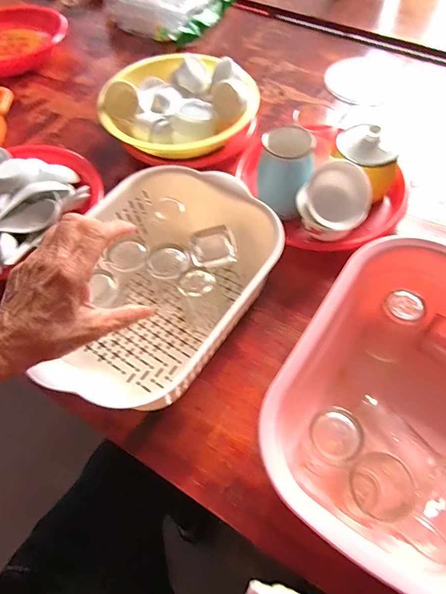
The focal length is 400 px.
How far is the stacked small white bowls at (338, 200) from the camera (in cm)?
51.7
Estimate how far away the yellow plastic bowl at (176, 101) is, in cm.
64.3
